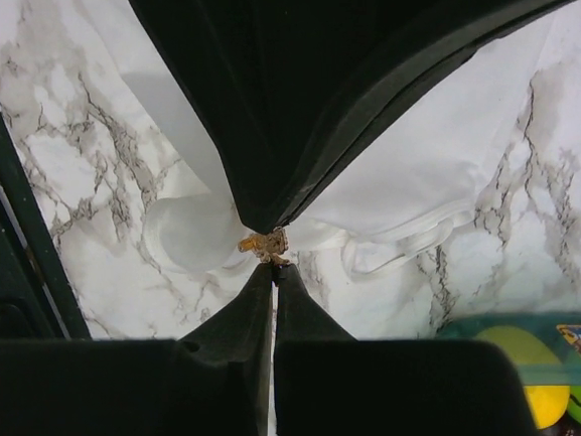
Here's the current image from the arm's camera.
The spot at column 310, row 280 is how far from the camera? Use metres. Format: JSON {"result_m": 0.326}
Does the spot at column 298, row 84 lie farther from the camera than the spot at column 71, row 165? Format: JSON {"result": false}
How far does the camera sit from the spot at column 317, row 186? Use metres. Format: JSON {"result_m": 0.103}
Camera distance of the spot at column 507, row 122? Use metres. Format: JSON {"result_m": 0.251}
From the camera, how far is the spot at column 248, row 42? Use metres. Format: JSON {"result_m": 0.081}
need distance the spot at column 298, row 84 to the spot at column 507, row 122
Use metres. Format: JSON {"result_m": 0.225}
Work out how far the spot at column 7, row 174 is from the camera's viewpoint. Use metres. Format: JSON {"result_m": 0.288}
